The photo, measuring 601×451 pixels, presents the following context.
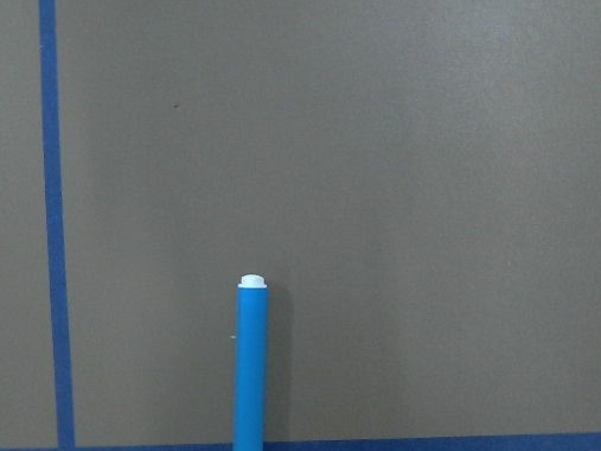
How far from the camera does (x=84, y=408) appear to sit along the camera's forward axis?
29.8cm

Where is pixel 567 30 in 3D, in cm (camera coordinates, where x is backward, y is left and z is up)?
(-27.4, -13.5, 9.9)

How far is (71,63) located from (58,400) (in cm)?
18.8

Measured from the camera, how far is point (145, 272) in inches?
11.78

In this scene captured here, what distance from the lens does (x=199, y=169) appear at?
0.300 m

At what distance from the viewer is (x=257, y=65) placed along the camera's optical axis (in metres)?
0.299

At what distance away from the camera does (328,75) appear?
0.959 ft

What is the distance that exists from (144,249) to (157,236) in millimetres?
10

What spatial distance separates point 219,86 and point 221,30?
0.031 meters

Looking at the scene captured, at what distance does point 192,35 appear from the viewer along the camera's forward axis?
0.307 meters

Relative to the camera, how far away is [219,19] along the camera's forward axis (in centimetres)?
30.5

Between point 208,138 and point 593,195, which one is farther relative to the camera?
point 208,138

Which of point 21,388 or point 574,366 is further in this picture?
point 21,388

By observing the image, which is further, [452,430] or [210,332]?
[210,332]

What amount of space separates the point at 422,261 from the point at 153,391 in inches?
6.21

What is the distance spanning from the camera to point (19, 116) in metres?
0.320

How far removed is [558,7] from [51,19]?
10.93 inches

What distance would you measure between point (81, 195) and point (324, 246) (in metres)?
0.139

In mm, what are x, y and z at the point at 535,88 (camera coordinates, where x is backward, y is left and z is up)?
(-274, -119, 69)

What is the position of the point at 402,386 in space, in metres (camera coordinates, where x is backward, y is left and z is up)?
(-0.273, -0.052, -0.081)

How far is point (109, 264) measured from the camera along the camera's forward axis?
0.303 meters
